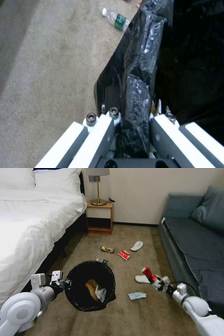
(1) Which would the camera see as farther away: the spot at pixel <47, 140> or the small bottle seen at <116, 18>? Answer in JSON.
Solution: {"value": "small bottle seen at <116, 18>"}
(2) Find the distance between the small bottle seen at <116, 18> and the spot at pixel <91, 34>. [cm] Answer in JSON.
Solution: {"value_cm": 16.5}
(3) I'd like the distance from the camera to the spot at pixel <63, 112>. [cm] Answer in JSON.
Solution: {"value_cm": 47.6}
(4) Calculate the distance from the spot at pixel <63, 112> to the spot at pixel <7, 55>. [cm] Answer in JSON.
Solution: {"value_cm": 30.9}
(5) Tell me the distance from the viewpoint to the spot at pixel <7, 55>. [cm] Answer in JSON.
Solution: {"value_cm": 49.0}
